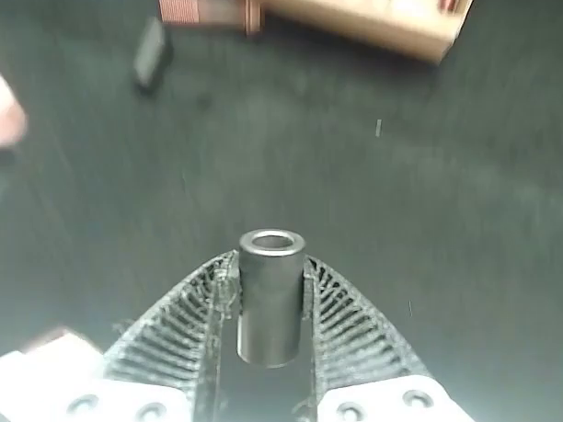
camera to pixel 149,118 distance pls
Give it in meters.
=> 0.306 m.
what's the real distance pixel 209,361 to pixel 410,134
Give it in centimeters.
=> roughly 23.2 cm
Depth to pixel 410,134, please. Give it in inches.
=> It's 11.1 in away.
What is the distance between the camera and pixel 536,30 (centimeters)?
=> 27.0 cm, roughly.
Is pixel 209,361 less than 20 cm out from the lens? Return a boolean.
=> true
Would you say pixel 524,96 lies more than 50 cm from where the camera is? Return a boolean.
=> false
